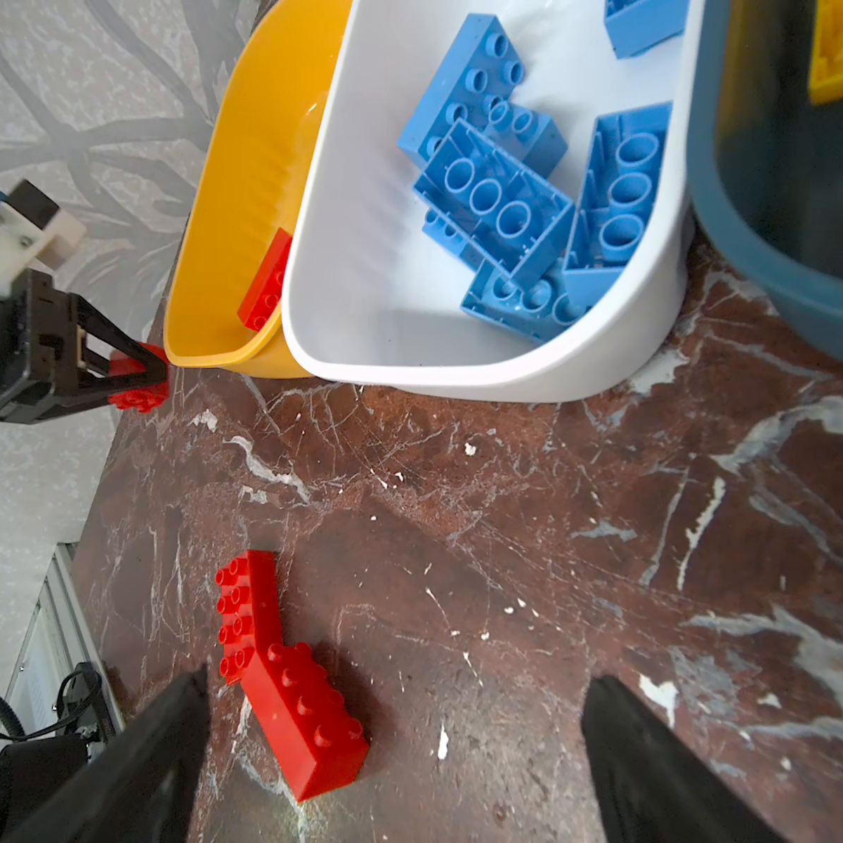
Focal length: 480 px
[request] Move the jaws to point at the yellow tub at (249,200): how far each way?
[A] left: 0.104 m / up: 0.067 m [B] left: 0.104 m / down: 0.067 m [C] right: 0.104 m / up: 0.067 m [D] right: 0.104 m / down: 0.067 m
[reply] A
[request] Move the jaws to point at the dark teal plastic tub at (773,153): how far each way?
[A] left: 0.116 m / up: 0.091 m [B] left: 0.116 m / down: 0.091 m [C] right: 0.116 m / down: 0.091 m [D] right: 0.116 m / up: 0.091 m
[reply] D
[request] How far in the gripper's pointing direction does the dark teal plastic tub at (773,153) lie beyond the fingertips?
[A] 0.096 m [B] 0.065 m
[reply] A
[request] What forward advance puts the fingertips level with the yellow tub at (249,200)?
[A] 0.103 m [B] 0.343 m [C] 0.626 m [D] 0.188 m
[reply] B
